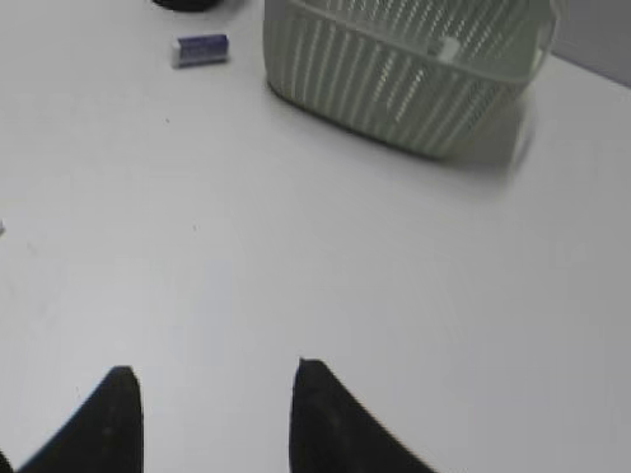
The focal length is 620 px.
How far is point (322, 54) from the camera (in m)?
0.46
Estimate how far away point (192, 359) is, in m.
0.38
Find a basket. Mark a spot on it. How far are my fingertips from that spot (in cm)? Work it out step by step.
Where the fingertips would meet: at (220, 412), depth ~ 12.1 cm
Basket: at (388, 70), depth ~ 44.3 cm
Forward = object depth - fingertip depth = 44.3 - 12.1 = 32.2 cm
Right of the fingertips ~ 11.6 cm
Down from the fingertips ~ -17.4 cm
Total distance = sqrt(forward**2 + right**2 + down**2) = sqrt(32.2**2 + 11.6**2 + (-17.4)**2) = 38.4 cm
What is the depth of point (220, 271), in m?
0.42
